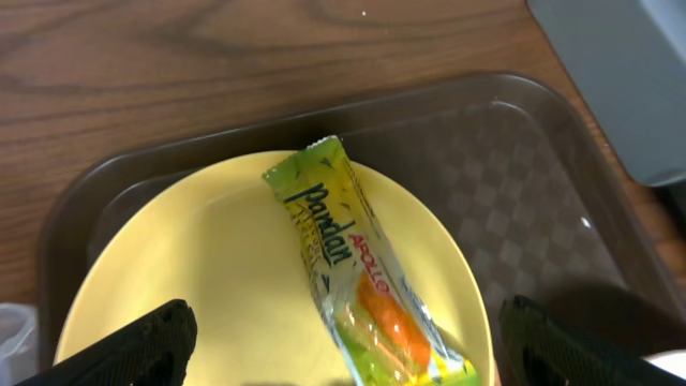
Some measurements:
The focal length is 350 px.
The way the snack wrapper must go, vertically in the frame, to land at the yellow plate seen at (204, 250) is up.
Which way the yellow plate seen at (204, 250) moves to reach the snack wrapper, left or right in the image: right.
